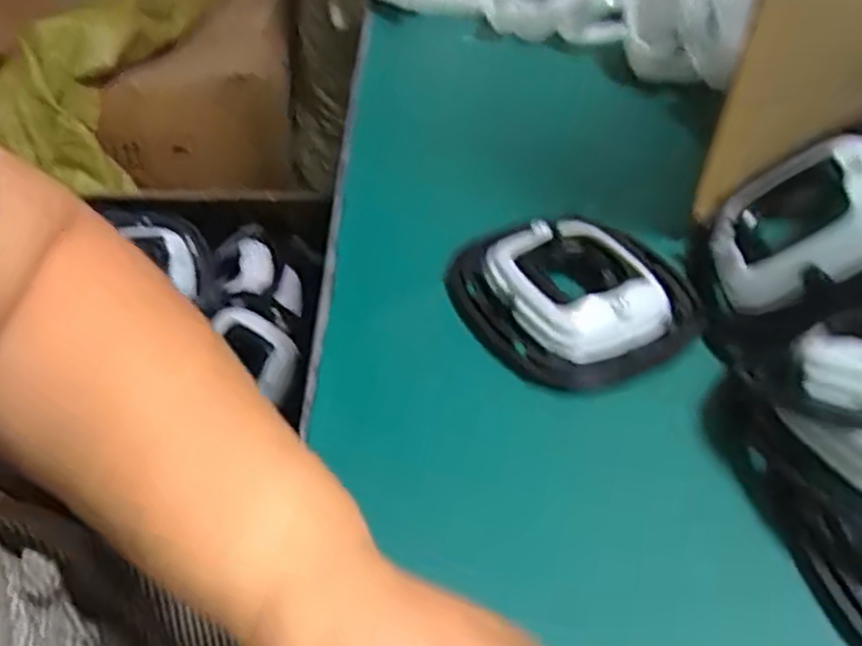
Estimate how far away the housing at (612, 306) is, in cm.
42.7
